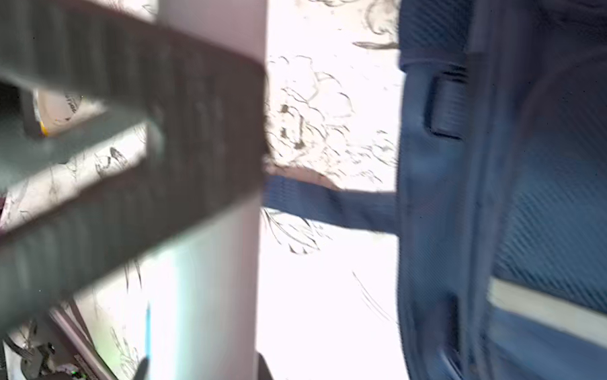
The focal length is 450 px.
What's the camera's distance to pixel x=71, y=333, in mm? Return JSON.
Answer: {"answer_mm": 453}
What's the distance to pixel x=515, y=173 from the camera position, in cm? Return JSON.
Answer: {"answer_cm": 21.0}
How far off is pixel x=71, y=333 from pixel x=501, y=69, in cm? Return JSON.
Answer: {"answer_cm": 44.2}
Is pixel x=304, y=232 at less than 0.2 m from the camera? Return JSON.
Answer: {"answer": false}
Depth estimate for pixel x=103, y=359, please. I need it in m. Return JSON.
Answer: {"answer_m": 0.428}
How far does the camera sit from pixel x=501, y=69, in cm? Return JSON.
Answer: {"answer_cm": 22.7}
